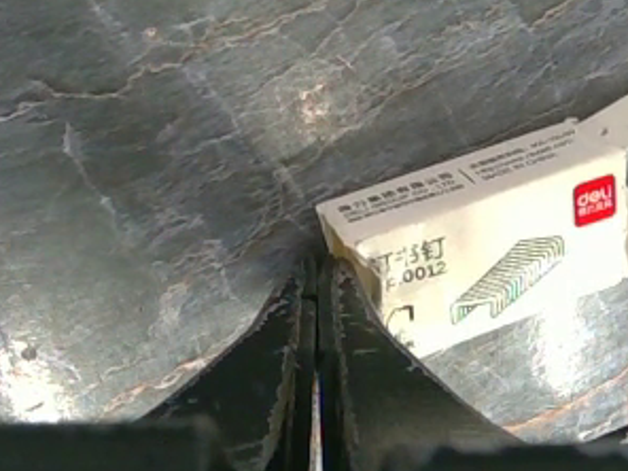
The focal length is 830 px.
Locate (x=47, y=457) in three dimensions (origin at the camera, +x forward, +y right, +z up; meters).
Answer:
(0.034, -0.011, -0.009)

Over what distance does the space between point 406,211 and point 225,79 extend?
0.04m

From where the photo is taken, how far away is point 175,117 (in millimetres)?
127

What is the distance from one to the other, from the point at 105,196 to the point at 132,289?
0.063 feet

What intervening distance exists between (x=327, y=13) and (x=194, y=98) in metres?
0.02

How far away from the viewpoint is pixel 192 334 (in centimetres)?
15.1

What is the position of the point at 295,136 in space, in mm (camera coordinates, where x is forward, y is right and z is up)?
(136, -3, 16)

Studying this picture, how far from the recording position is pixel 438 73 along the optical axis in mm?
139

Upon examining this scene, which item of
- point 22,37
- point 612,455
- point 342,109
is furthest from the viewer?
point 342,109

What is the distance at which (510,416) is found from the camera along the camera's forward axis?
7.77 inches

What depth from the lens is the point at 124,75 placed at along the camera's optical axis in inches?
4.75

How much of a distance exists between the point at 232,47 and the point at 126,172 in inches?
1.01

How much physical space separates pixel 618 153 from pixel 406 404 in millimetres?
75

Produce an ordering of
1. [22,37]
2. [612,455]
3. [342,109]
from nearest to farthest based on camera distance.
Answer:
[612,455] < [22,37] < [342,109]

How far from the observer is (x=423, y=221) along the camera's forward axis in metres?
0.13

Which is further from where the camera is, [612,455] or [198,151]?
[198,151]

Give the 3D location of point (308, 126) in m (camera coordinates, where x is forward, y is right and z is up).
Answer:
(0.136, -0.001, 0.018)

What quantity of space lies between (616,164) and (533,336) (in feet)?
0.18

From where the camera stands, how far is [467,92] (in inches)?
5.63

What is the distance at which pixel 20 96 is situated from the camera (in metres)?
0.12

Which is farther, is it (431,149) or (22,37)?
(431,149)

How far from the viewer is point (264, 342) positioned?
0.11 meters
